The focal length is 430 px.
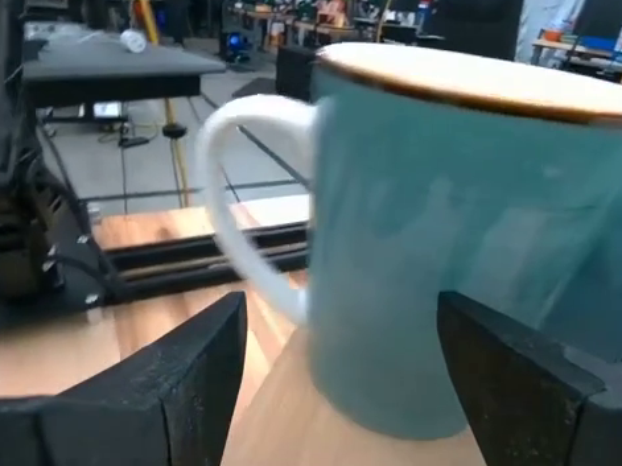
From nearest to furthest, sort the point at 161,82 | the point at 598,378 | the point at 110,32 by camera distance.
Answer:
the point at 598,378 < the point at 161,82 < the point at 110,32

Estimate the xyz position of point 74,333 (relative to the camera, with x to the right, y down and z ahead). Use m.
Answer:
(-0.204, 0.087, 0.365)

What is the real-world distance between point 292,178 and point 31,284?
8.576ft

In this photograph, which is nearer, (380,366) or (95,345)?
(380,366)

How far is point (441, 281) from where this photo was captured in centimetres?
11.1

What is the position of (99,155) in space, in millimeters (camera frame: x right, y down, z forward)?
(-1430, -527, 2868)

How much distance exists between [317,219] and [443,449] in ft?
0.299

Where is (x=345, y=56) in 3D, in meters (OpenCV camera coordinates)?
(0.009, -0.049, 0.117)

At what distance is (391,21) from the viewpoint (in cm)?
419.7

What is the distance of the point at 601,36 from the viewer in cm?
232.4

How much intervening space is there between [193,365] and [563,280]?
0.104 meters

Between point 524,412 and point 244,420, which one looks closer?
point 524,412

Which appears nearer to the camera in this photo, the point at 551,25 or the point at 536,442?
the point at 536,442

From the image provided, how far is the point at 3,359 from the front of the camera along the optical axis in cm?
33.1

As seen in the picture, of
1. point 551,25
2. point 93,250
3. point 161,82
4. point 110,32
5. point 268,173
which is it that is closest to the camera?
point 93,250

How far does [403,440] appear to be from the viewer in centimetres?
14.7

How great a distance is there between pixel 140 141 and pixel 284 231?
118.09 inches

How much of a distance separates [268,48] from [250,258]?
5191 mm

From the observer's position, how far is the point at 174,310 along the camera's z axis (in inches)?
15.95

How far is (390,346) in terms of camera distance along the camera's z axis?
126 millimetres

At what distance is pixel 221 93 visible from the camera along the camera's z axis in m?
4.142

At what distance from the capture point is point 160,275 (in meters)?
0.425

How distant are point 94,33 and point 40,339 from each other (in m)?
0.822
